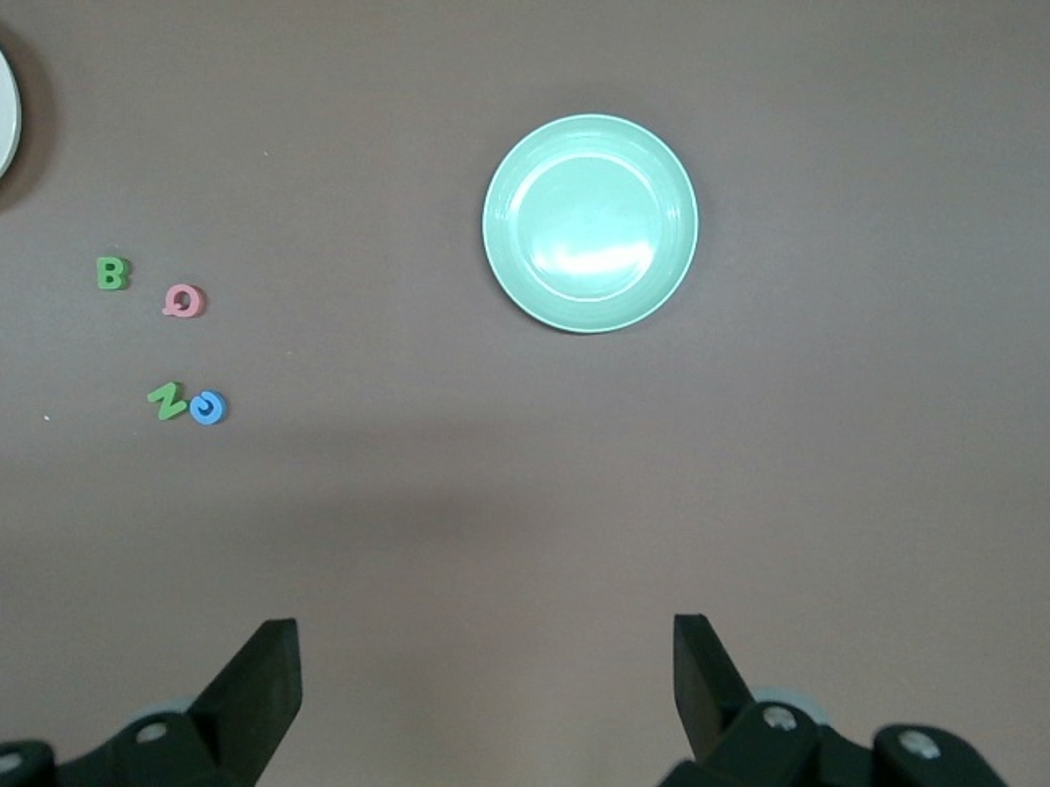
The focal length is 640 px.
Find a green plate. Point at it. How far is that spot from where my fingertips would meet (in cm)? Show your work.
Where the fingertips would meet: at (487, 627), depth ≈ 16.4 cm
Green plate: at (588, 217), depth ≈ 59.8 cm
Forward = object depth - fingertip depth = 59.8 - 16.4 = 43.4 cm
Right of the fingertips ≈ 6.7 cm
Down from the fingertips ≈ -22.8 cm
Total distance = sqrt(forward^2 + right^2 + down^2) = sqrt(43.4^2 + 6.7^2 + (-22.8)^2) = 49.5 cm
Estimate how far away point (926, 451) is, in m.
0.622
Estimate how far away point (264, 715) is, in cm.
12.9
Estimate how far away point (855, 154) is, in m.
0.597
